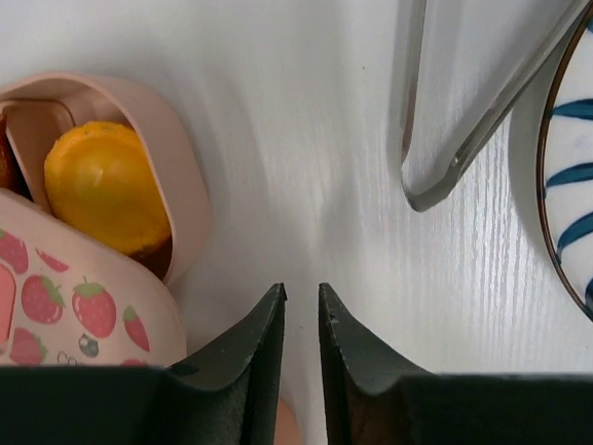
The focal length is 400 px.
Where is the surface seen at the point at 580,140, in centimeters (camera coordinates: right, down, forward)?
(10.9, -3.2, 15.1)

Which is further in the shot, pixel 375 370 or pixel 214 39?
pixel 214 39

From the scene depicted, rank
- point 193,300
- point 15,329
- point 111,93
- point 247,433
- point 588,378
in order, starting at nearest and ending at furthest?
1. point 588,378
2. point 247,433
3. point 111,93
4. point 15,329
5. point 193,300

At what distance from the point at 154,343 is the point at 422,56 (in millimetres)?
158

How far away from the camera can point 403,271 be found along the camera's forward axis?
192 mm

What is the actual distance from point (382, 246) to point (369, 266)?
0.01 meters

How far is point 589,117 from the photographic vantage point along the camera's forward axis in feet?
0.49

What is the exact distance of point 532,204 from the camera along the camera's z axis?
0.17 meters

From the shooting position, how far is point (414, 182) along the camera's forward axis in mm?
179

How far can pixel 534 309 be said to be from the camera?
0.598ft

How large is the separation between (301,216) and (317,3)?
3.64 inches

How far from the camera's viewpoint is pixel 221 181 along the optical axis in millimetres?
200

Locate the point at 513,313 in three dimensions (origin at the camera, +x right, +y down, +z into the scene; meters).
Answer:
(0.103, 0.043, 0.185)

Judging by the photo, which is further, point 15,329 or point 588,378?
point 15,329

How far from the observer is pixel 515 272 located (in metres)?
0.18

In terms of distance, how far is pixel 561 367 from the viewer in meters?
0.19

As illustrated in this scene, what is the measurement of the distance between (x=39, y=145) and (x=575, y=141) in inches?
8.95

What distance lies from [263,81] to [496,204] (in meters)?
0.12

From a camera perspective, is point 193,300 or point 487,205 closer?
point 487,205

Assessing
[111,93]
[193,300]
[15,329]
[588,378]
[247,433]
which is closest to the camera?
[588,378]

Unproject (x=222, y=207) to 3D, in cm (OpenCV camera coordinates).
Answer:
(-3.7, -0.8, 20.4)

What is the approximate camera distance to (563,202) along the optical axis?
158mm

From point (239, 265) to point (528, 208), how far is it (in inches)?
5.49
